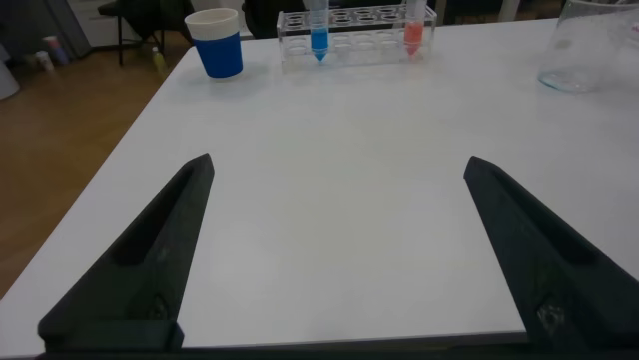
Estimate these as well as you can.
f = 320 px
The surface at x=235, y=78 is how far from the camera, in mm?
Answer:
514 millimeters
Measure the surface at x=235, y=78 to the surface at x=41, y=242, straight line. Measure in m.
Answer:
1.24 meters
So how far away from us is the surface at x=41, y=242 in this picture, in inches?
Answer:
48 inches
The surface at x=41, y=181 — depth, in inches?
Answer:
59 inches
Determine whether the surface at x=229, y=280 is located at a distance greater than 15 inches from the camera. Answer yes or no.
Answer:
no
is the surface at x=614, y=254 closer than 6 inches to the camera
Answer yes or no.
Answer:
no
